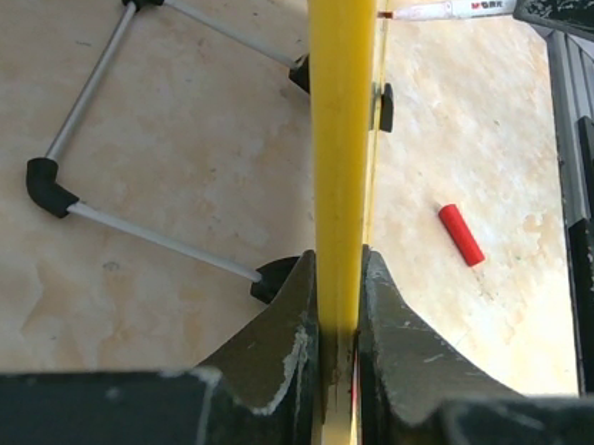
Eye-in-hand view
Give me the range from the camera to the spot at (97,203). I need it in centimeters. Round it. About 26 centimeters
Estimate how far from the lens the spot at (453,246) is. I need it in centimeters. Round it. About 39 centimeters
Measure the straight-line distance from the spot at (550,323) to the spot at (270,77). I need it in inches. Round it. About 10 inches
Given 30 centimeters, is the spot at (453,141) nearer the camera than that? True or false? False
